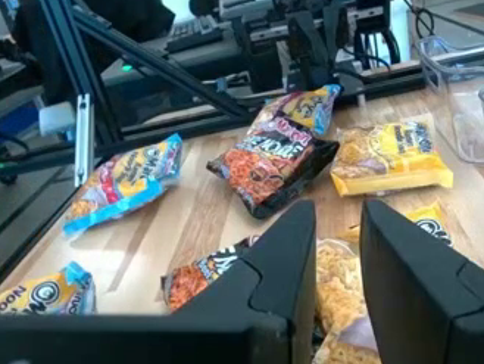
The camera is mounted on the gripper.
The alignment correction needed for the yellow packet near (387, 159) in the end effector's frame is 7.3 cm to the right and 13.1 cm down.
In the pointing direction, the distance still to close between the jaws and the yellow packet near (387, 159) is 33.9 cm.
